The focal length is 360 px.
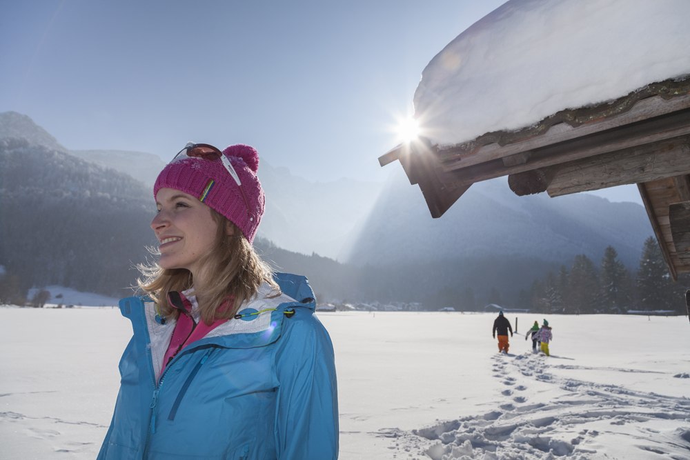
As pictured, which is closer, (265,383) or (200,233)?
(265,383)

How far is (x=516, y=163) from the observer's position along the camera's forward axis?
245 cm

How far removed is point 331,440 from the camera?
47.9 inches

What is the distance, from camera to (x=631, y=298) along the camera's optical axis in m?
66.2

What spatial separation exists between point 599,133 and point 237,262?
2.29m

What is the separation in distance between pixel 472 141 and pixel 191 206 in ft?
5.49

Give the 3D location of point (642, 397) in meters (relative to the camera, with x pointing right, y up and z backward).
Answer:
(6.02, -3.40, -7.25)

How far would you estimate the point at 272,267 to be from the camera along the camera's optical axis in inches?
81.2

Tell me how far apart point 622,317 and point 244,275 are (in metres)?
48.0

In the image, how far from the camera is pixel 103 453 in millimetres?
1518

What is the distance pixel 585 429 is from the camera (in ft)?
17.5

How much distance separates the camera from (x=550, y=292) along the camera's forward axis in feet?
259

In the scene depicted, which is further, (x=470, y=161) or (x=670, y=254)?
(x=670, y=254)

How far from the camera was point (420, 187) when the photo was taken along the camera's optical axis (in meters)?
2.98

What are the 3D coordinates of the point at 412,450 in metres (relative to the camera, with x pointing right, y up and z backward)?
(0.87, -2.85, -4.62)

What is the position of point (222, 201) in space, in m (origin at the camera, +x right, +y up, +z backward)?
(-0.61, 0.14, -1.79)

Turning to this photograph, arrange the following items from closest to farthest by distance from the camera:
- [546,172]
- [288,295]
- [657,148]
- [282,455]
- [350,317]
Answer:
[282,455] → [288,295] → [657,148] → [546,172] → [350,317]

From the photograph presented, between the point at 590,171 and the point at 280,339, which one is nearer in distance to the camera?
the point at 280,339

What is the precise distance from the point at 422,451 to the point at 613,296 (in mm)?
80579

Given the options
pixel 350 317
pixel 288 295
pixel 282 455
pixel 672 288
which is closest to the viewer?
pixel 282 455

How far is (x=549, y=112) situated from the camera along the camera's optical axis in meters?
1.92

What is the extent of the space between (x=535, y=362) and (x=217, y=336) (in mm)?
13415

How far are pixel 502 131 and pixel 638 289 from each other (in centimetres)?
8130
